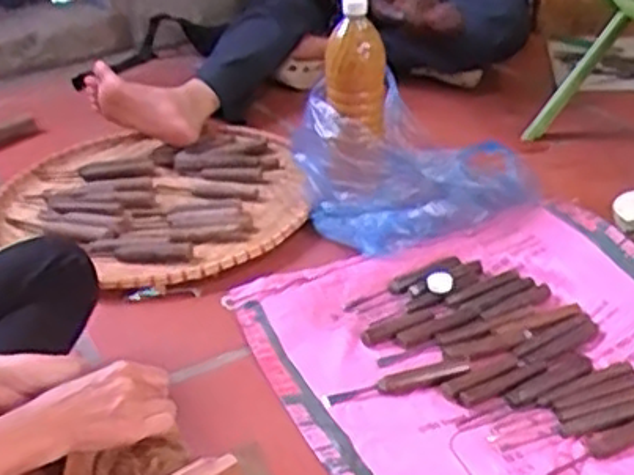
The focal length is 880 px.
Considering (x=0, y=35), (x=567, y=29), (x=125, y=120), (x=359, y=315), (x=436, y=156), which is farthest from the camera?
(x=567, y=29)

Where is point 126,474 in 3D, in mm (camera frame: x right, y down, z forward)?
(-167, 208, 776)

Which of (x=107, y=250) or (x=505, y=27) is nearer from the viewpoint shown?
(x=107, y=250)

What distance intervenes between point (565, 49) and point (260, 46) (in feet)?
2.002

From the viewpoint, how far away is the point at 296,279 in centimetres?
114.3

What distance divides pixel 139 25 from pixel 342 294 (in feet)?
3.771

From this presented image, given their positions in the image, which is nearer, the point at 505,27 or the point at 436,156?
the point at 436,156

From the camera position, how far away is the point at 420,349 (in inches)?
39.76

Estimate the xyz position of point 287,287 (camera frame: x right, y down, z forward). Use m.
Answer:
(-0.038, 0.064, 1.131)

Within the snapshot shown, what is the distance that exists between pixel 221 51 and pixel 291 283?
1.928 feet

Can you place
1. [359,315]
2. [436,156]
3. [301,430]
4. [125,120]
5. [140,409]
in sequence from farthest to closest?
1. [125,120]
2. [436,156]
3. [359,315]
4. [301,430]
5. [140,409]

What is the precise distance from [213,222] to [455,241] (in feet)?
1.103

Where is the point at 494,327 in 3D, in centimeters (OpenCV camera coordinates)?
(21.1, 10.7, 103.5)

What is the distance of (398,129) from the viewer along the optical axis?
1286 millimetres

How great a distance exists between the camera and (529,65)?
171.6 cm

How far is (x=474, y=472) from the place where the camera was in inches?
33.60

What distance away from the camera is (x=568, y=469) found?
0.847 metres

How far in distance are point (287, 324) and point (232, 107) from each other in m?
0.668

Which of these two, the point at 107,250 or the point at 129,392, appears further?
the point at 107,250

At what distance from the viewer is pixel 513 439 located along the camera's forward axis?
0.886 meters

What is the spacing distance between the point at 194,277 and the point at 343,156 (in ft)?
0.852

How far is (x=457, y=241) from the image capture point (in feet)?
3.876

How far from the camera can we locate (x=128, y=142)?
145.6 centimetres
